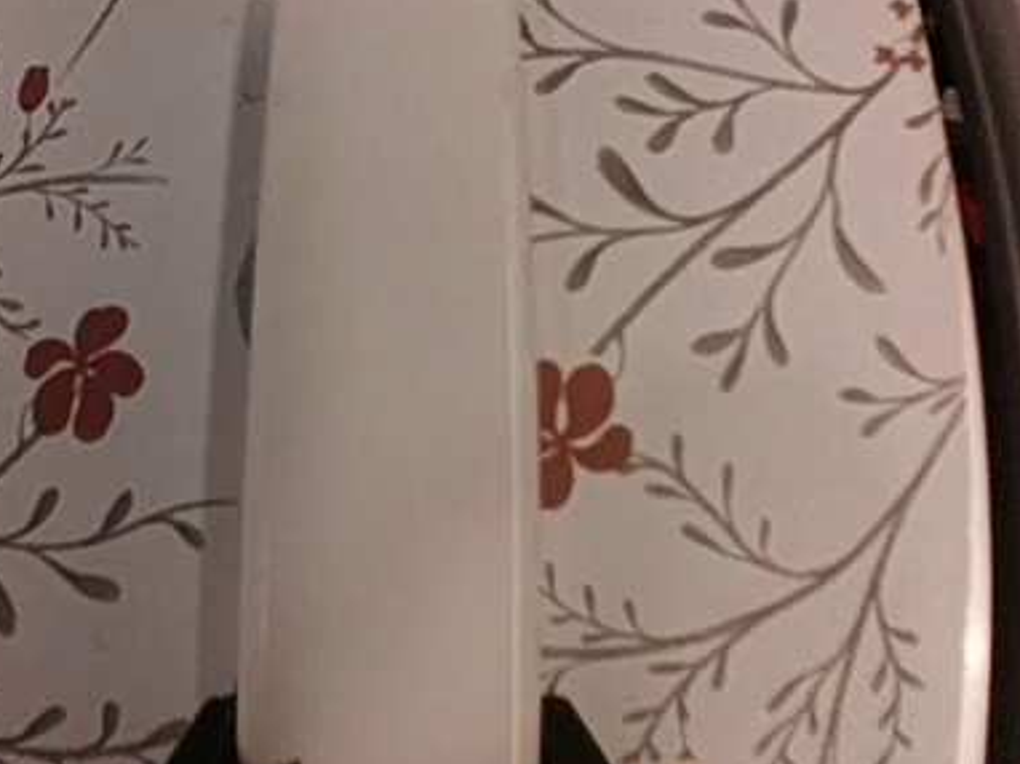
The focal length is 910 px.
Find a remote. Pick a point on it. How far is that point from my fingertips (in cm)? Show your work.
Where the fingertips would meet: at (383, 735), depth ≈ 9.4 cm
Remote: at (388, 313), depth ≈ 8.9 cm
Ahead = object depth - fingertip depth = 8.9 - 9.4 = -0.5 cm
Right of the fingertips ≈ 0.0 cm
Down from the fingertips ≈ -4.8 cm
Total distance = √(ahead² + right² + down²) = √((-0.5)² + 0.0² + (-4.8)²) = 4.8 cm
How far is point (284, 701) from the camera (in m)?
0.078
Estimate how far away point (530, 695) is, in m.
0.077
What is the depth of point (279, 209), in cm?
9.4
